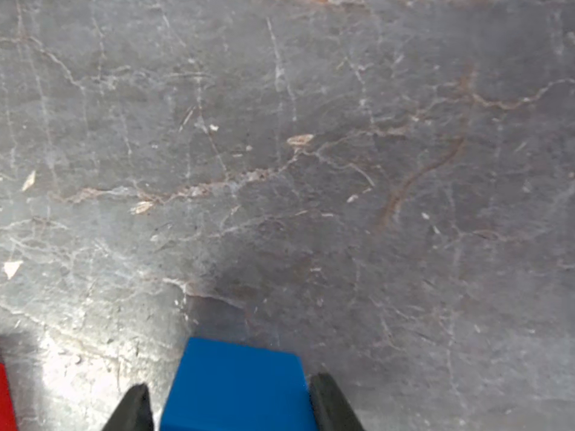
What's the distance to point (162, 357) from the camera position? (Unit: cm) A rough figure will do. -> 12
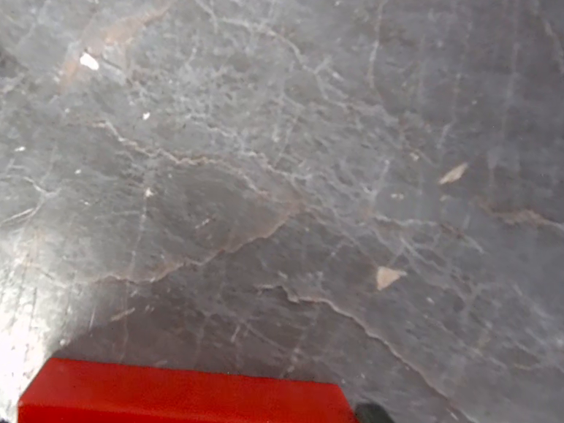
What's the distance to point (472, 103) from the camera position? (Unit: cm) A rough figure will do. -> 11
